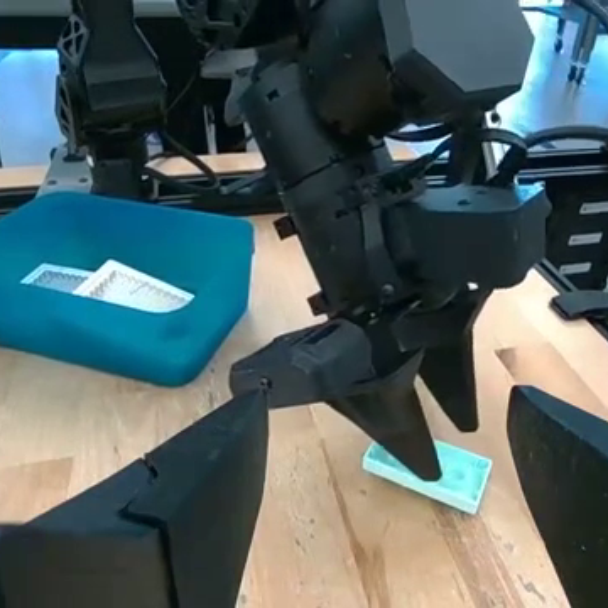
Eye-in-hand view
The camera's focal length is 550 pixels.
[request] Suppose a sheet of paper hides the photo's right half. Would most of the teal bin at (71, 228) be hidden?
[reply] no
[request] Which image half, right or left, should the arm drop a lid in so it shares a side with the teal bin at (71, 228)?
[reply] left
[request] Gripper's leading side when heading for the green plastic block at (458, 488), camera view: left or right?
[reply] right
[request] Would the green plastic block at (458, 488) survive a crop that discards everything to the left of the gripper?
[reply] yes
